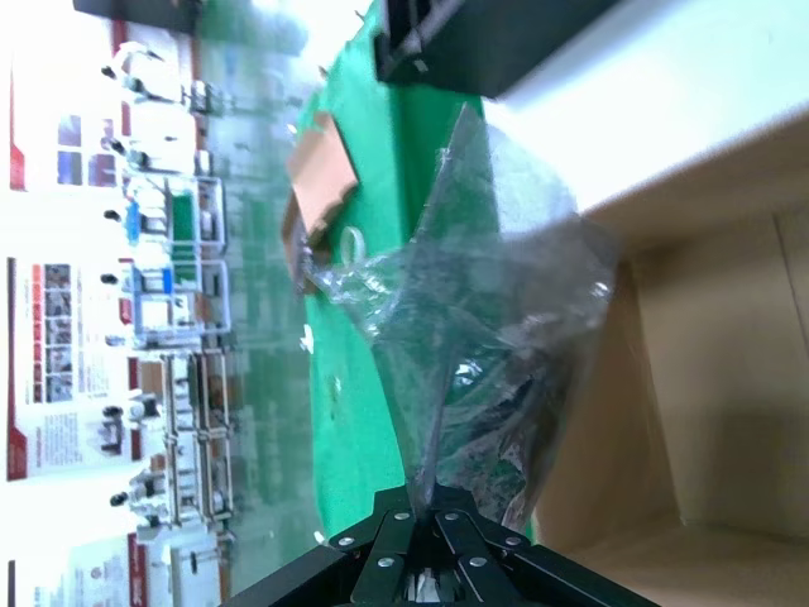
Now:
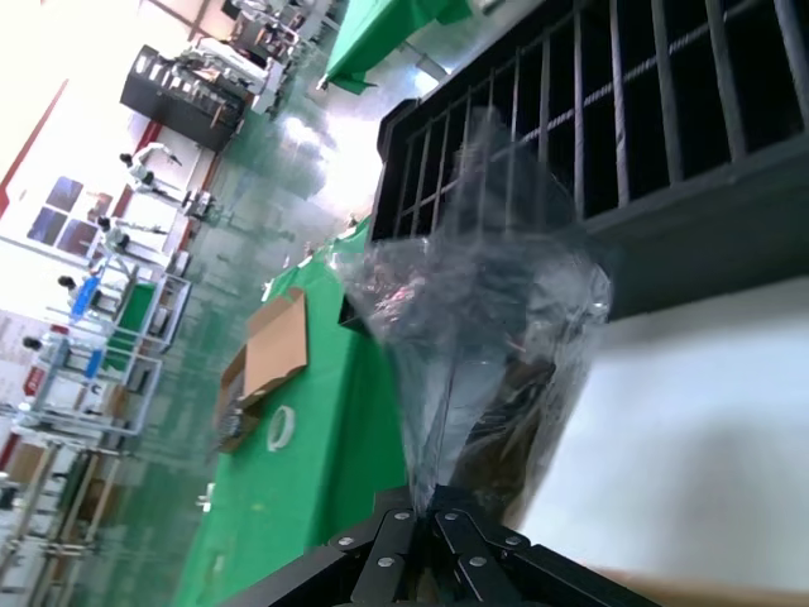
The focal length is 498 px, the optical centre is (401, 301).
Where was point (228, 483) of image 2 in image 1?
[322, 320]
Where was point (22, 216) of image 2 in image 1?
[43, 166]
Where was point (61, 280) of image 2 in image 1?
[106, 214]
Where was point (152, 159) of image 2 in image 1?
[133, 64]
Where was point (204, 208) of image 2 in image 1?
[204, 99]
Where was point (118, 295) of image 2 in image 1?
[161, 213]
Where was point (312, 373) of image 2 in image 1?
[366, 188]
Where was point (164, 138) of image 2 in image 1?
[133, 35]
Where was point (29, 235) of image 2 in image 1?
[59, 182]
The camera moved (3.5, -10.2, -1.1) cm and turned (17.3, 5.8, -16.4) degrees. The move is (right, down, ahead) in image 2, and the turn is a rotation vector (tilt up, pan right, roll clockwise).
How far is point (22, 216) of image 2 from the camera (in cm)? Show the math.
Match in image 1: (43, 166)
Lens distortion: small
Corrected for the turn = (43, 166) rotated by (-17.3, -5.8, 16.4) degrees = (22, 211)
Parallax in y = 211 − 216 = -5 px, too small to triangulate
Depth ≈ 642.9 cm
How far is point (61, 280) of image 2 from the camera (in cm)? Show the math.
Match in image 1: (106, 214)
Lens distortion: small
Corrected for the turn = (106, 214) rotated by (-17.3, -5.8, 16.4) degrees = (62, 273)
Parallax in y = 273 − 280 = -7 px, too small to triangulate
Depth ≈ 617.5 cm
